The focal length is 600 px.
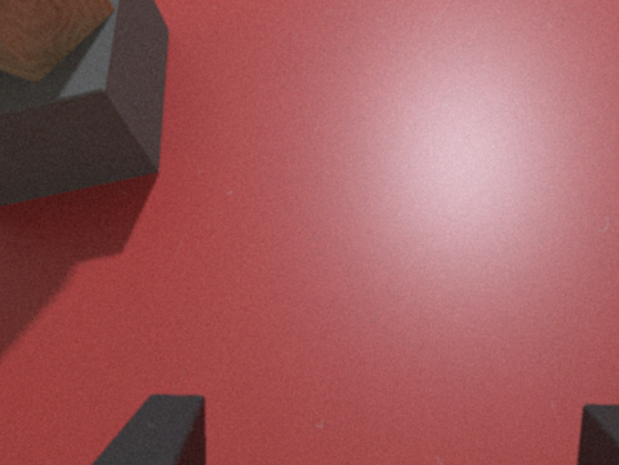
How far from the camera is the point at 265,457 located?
0.569ft

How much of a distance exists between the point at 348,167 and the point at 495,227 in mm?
60

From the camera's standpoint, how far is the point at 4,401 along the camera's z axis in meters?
0.203

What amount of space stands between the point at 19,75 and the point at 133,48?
0.045 metres

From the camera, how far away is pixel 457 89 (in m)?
0.236

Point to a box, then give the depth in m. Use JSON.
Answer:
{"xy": [49, 119], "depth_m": 0.216}

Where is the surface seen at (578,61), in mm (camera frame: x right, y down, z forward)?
(105, -67, 231)

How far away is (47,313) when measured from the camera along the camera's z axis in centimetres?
21.9

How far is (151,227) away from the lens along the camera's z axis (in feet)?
0.755

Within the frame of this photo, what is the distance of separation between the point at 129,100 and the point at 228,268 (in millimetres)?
76

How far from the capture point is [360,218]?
21.2cm

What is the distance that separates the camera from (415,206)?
210 mm

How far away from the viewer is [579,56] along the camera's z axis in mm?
232

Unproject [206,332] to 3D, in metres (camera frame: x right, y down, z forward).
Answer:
(-0.034, 0.033, 0.200)

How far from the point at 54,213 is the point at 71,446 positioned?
0.098m
